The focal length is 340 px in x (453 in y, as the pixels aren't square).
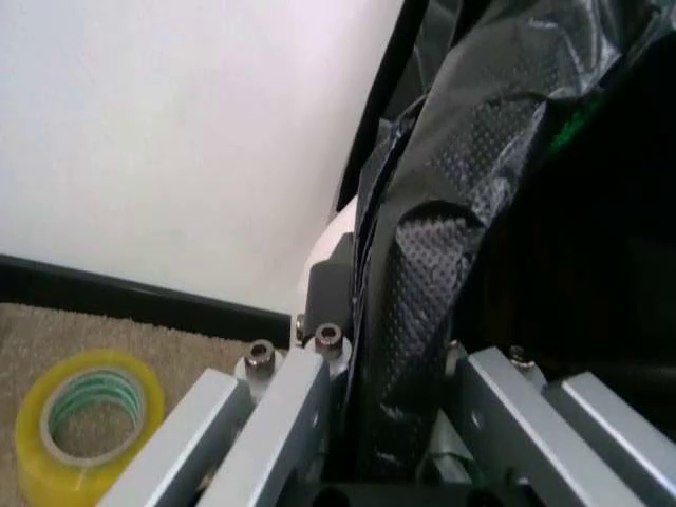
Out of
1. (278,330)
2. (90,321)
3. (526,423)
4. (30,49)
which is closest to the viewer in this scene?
(526,423)

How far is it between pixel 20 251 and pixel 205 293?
0.203 meters

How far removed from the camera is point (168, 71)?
339 millimetres

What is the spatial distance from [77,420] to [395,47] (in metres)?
0.453

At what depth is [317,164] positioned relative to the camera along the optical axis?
42.4cm

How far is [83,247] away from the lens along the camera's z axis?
40.0cm

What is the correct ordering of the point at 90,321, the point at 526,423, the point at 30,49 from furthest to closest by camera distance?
1. the point at 90,321
2. the point at 30,49
3. the point at 526,423

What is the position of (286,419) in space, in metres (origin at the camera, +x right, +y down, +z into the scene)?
(-0.010, 0.025, 0.069)

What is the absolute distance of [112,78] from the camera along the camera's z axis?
1.085 ft

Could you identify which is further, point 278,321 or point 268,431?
point 278,321

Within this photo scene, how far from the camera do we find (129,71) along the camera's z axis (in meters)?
0.331

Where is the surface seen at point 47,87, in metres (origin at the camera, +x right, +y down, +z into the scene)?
(-0.274, -0.119, 0.321)

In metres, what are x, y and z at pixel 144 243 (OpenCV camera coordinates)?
(-0.235, -0.010, 0.417)

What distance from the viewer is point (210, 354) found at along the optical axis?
480mm

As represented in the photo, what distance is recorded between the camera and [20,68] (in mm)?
310

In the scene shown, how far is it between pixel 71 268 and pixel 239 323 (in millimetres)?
210

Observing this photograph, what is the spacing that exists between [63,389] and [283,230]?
266 mm

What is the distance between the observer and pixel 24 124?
0.330 meters

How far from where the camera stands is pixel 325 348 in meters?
0.095

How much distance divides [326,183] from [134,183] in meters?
0.222

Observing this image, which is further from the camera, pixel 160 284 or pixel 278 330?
pixel 278 330

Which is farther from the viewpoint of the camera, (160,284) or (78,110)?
(160,284)

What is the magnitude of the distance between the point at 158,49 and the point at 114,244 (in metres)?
0.187
